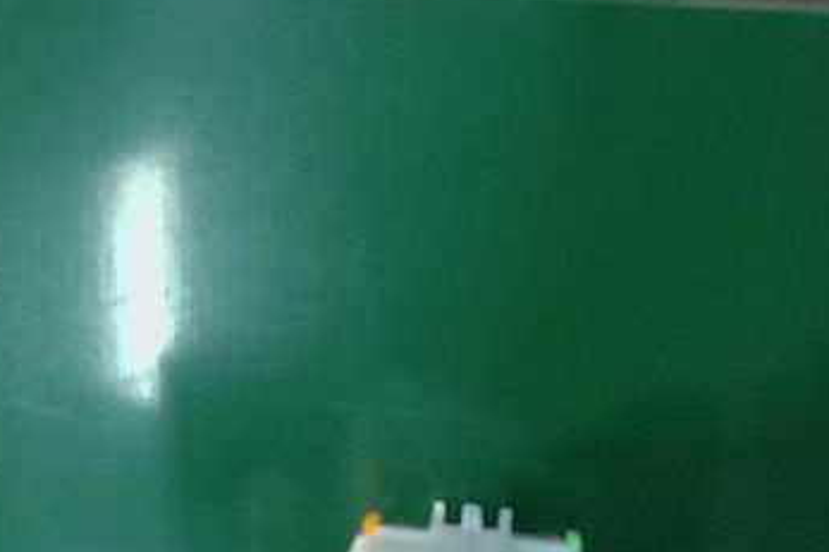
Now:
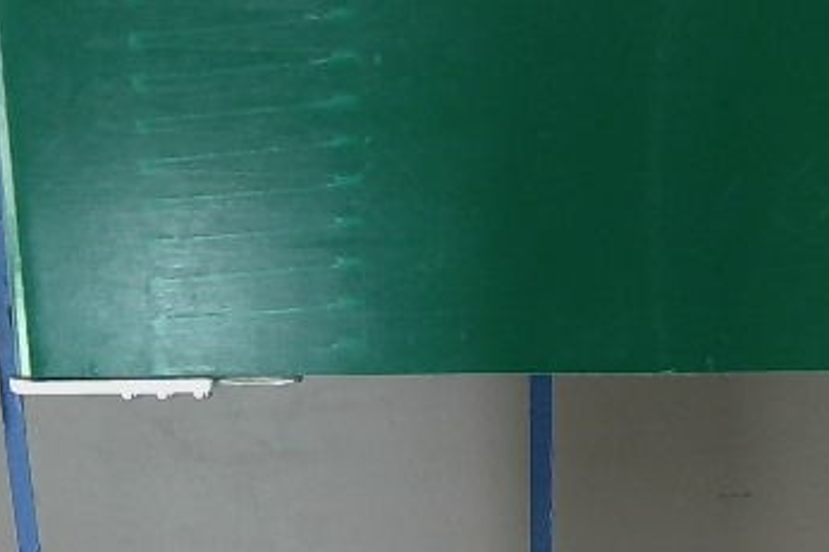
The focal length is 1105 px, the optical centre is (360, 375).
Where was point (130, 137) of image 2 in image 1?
[229, 392]
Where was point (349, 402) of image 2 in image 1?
out of view
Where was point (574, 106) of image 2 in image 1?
out of view
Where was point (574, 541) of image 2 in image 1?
out of view
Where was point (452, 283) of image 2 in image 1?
out of view
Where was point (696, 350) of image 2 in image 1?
out of view
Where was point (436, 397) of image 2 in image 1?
out of view
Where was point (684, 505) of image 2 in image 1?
out of view
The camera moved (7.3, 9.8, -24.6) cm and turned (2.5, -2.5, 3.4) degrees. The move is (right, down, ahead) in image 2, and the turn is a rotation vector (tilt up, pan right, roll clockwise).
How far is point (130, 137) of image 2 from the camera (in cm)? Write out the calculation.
Match in image 1: (229, 392)
Lens distortion: small
Without the rotation = (229, 392) rotated by (-2.5, 2.5, -3.4) degrees = (280, 446)
Shift in y = 446 - 137 = 309 px
Pixels from centre = 446 - 375 = 71 px
Depth = (focal length * move down - pixels from centre * move ahead) / shift = (1105 * 9.8 - 71 * (-24.6)) / 309 = (10829 - (-1746.6)) / 309 = 12575.6 / 309 = 40.7 cm
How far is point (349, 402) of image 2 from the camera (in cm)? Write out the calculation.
Match in image 1: out of view, so can't triangulate
Depth by eye ~ 50.0 cm
